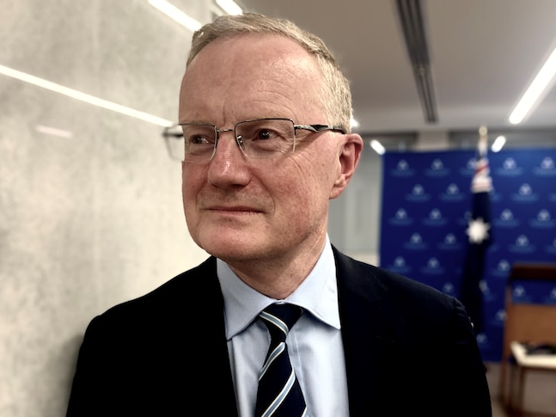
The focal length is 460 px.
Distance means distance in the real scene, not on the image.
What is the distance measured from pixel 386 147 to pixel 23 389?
7036 mm

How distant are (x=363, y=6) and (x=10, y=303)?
2856 mm

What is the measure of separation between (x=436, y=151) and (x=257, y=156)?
497 centimetres

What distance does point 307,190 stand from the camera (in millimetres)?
759

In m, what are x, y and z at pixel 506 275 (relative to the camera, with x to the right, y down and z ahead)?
(2.51, 0.74, 4.98)

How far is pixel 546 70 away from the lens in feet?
13.4

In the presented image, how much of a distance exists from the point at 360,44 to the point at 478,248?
8.04 ft

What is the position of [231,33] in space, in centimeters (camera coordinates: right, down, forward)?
(-8, -29, 77)

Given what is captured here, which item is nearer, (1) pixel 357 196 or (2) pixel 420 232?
(2) pixel 420 232

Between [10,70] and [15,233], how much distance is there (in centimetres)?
25

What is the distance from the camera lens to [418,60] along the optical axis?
3967 millimetres

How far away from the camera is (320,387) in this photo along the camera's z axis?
2.69 ft

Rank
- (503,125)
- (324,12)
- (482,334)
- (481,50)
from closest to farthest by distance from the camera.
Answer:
(324,12) < (481,50) < (482,334) < (503,125)

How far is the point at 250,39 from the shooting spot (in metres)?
0.75

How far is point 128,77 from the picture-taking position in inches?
38.1

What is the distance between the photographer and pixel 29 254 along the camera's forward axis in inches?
29.2

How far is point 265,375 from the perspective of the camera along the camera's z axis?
78 centimetres

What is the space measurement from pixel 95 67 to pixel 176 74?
315mm

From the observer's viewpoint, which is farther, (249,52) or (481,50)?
(481,50)

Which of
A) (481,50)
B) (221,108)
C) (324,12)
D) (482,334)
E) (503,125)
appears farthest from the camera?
(503,125)

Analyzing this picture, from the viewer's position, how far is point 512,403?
151 inches

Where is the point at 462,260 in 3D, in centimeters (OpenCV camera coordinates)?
(206, 58, 508)

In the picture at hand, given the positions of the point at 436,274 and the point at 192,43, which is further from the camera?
the point at 436,274
